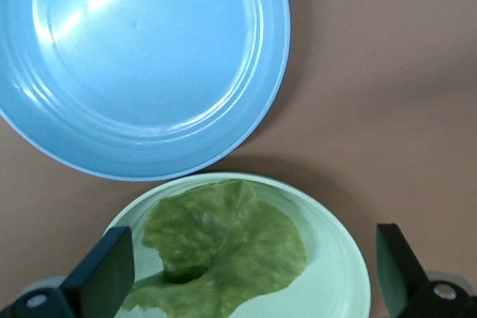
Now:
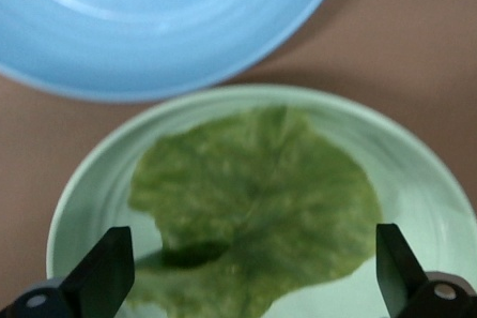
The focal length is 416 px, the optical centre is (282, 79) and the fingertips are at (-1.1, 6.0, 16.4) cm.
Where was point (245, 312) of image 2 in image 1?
[218, 312]
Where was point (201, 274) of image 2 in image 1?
[189, 287]
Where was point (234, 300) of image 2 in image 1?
[211, 304]
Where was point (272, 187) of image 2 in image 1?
[234, 230]
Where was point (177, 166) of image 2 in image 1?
[173, 217]
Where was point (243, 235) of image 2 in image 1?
[216, 261]
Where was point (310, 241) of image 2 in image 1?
[260, 264]
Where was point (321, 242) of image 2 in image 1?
[267, 265]
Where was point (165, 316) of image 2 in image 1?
[165, 316]
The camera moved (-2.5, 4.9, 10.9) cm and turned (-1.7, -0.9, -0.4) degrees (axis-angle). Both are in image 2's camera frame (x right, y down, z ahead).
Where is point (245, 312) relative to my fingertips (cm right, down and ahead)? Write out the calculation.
In image 1: (218, 312)
Lens distortion: small
Without the rotation = (218, 312) rotated by (1.7, 0.9, 0.4) degrees = (224, 295)
Disparity in x = 224 − 245 = -21 px
Pixels from centre = 224 − 282 = -58 px
Depth = (focal length × move right − pixels from centre × move ahead) / disparity = (416 × (-2.5) − (-58) × 10.9) / (-21) = (-1040 − (-632.2)) / (-21) = -407.8 / (-21) = 19.4 cm
Right of the camera ≈ -1.8 cm
Down from the camera ≈ 11.0 cm
From the fingertips = (right, down, depth) − fingertips = (-1.8, 11.0, 19.4) − (-1.1, 6.0, 16.4) = (-0.7, 5.0, 3.0) cm
Is that point where the fingertips would close? no
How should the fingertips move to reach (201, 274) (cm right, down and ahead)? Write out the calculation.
In image 1: (189, 287)
Lens distortion: small
Without the rotation = (189, 287) rotated by (1.7, 0.9, 0.4) degrees = (196, 271)
Disparity in x = 196 − 201 = -5 px, too small to triangulate
Depth ≈ 18.9 cm
Right of the camera = (x − centre x) × depth / focal length = (201 − 282) × 18.9 / 416 = -3.7 cm
Down from the camera = (y − centre y) × depth / focal length = (274 − 79) × 18.9 / 416 = 8.9 cm
From the fingertips = (right, down, depth) − fingertips = (-3.7, 8.9, 18.9) − (-1.1, 6.0, 16.4) = (-2.6, 2.9, 2.5) cm
Is that point where the fingertips would close? no
